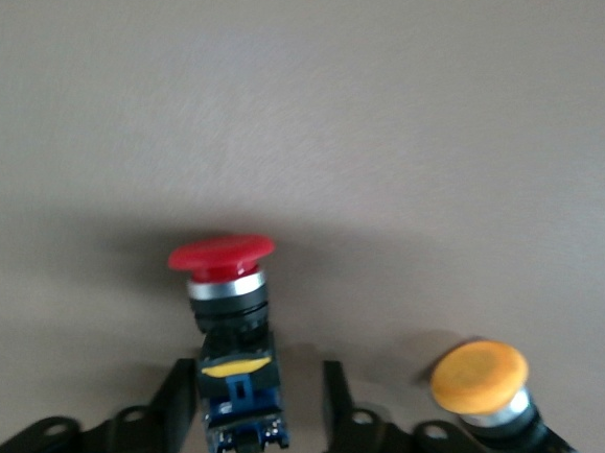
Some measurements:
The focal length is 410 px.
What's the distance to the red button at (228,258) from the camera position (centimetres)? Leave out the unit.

14.4

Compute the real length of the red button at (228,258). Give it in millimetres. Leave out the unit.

38

